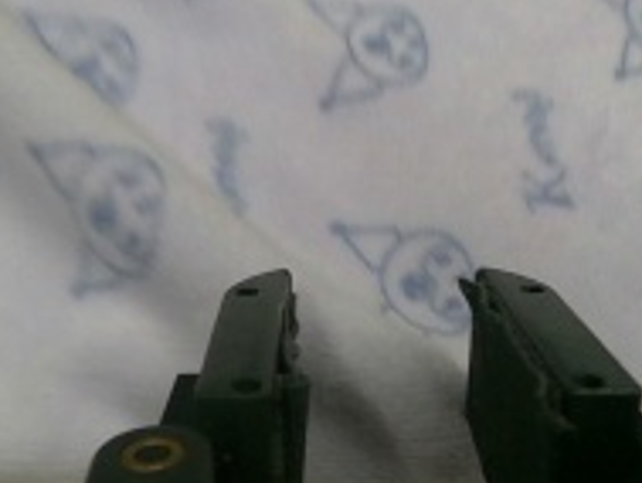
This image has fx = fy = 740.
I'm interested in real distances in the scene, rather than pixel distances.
From point [96, 321] to point [127, 144] it is 36mm.
Point [185, 69] and point [405, 236] sit about 61mm from each other.
Along the camera's viewing axis, point [96, 321] is 129mm out.
Along the camera's viewing axis, point [185, 69] is 162mm out.
The distance between the lens and point [633, 164] is 149mm.
Comparing point [127, 144] and point [528, 437], the more distant object is point [127, 144].
The actual distance between point [270, 297] and point [528, 437] is close to 36mm.
